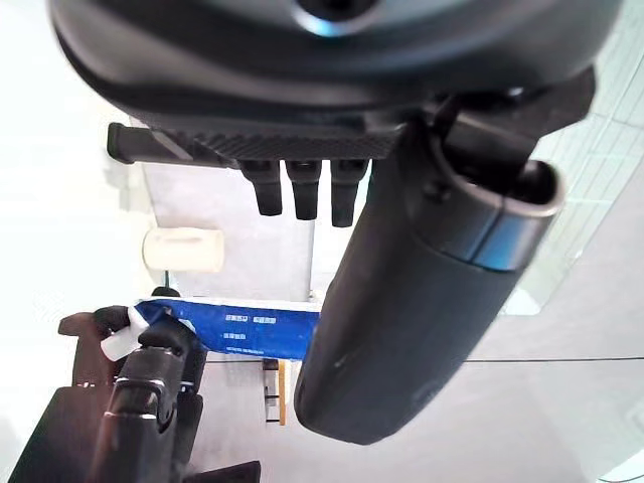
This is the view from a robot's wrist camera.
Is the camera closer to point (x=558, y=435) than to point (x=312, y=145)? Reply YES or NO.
NO
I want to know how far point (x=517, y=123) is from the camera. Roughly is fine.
It's roughly 48 millimeters from the lens.
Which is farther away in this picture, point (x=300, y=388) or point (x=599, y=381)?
I think point (x=599, y=381).
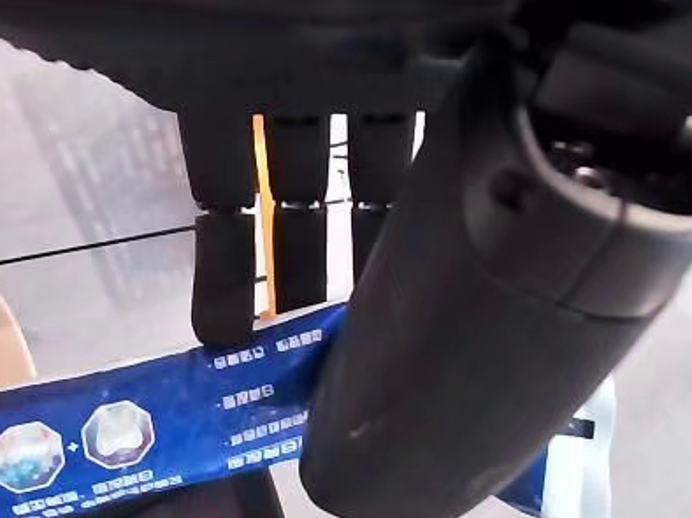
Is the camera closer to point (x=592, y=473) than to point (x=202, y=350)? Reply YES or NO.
YES
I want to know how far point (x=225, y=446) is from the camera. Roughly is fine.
It's roughly 105 millimeters from the lens.
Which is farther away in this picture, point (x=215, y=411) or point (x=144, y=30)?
I think point (x=215, y=411).
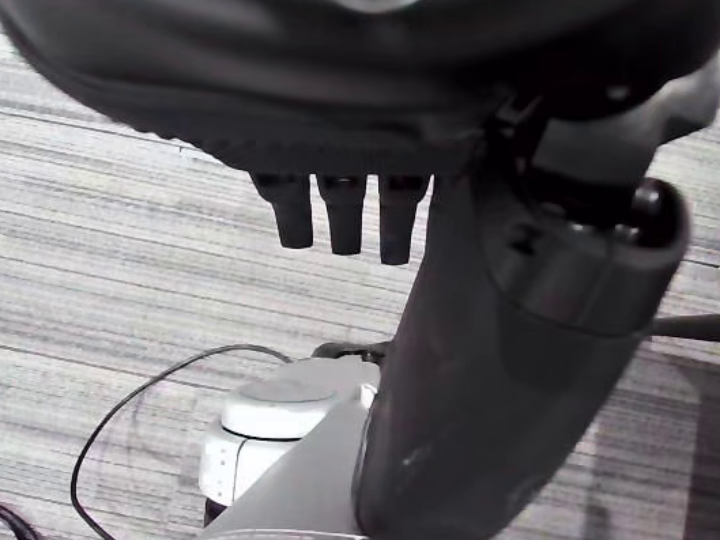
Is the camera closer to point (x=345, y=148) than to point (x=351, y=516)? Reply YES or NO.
YES
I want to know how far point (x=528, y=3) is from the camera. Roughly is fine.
It's roughly 47 millimeters from the lens.
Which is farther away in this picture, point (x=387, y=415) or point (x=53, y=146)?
I think point (x=53, y=146).
